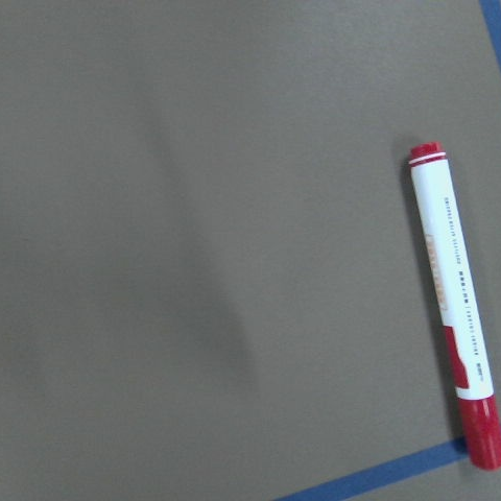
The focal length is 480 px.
<question>longest dimension the red pen at pixel (457,302)
A: 96 mm
B: 151 mm</question>
<answer>B</answer>
<question>Ignore everything else; how wide is the red pen at pixel (457,302)?
A: 16 mm
B: 33 mm
C: 70 mm</question>
<answer>A</answer>
<question>What's the camera's distance to the red pen at pixel (457,302)?
A: 332 mm
B: 88 mm
C: 137 mm
D: 213 mm</question>
<answer>D</answer>
